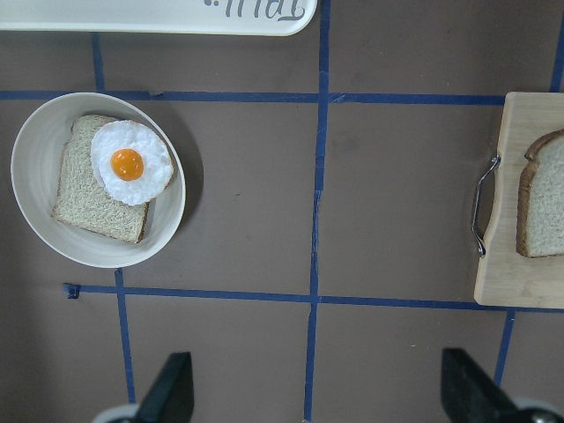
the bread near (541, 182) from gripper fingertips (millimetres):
368
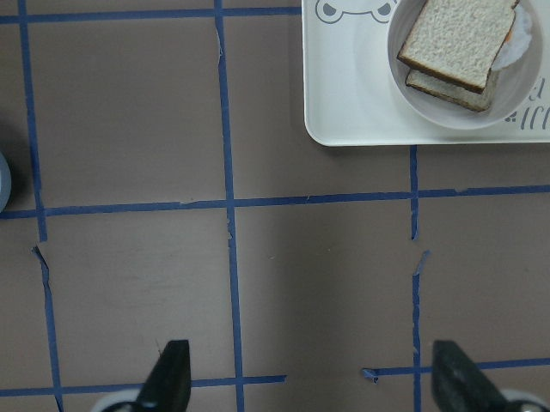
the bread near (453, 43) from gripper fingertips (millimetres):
446
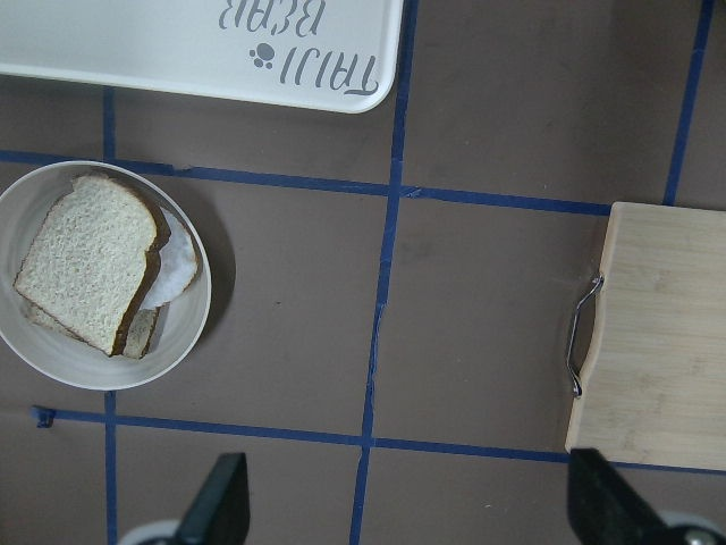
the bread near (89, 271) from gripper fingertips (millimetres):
359
